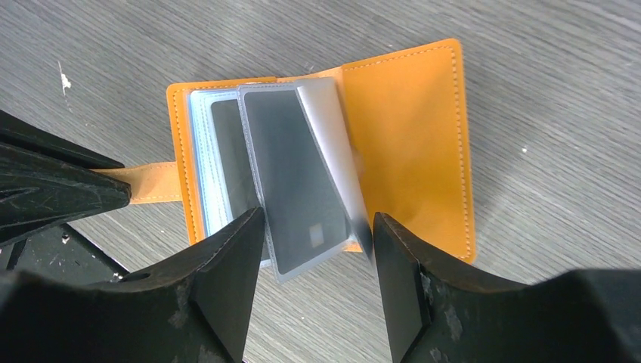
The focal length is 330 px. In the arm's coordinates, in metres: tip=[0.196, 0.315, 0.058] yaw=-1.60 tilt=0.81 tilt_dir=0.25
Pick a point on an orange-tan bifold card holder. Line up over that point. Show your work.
Orange-tan bifold card holder: at (335, 145)
Going straight down, the gripper lands at: (323, 213)
Gap right in the picture ≈ 0.009 m
Gap up in the picture ≈ 0.034 m
Picture right, in the arm's axes = (cos(yaw), sin(yaw)) = (cos(-1.60), sin(-1.60)) = (-0.029, -1.000)
Picture up, in the arm's axes = (-sin(yaw), cos(yaw)) = (1.000, -0.029)
Move = gap right · picture right + gap up · picture up = 0.009 · (-0.029, -1.000) + 0.034 · (1.000, -0.029) = (0.034, -0.010) m
Target = tip + move = (0.196, 0.315) + (0.034, -0.010) = (0.230, 0.305) m
Distance to move = √(0.034² + (-0.010)²) = 0.035 m
Lined up before the move (within 0.02 m)? 0.035 ≥ 0.02, so no
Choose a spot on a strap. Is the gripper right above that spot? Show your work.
Strap: at (152, 178)
Going straight down, the gripper lands at: (323, 213)
Gap right in the picture ≈ -0.085 m
Gap up in the picture ≈ 0.018 m
Picture right, in the arm's axes = (cos(yaw), sin(yaw)) = (cos(-1.60), sin(-1.60)) = (-0.029, -1.000)
Picture up, in the arm's axes = (-sin(yaw), cos(yaw)) = (1.000, -0.029)
Move = gap right · picture right + gap up · picture up = -0.085 · (-0.029, -1.000) + 0.018 · (1.000, -0.029) = (0.020, 0.084) m
Target = tip + move = (0.196, 0.315) + (0.020, 0.084) = (0.216, 0.399) m
Distance to move = √(0.020² + 0.084²) = 0.086 m
Lined up (within 0.02 m)? 0.086 ≥ 0.02, so no
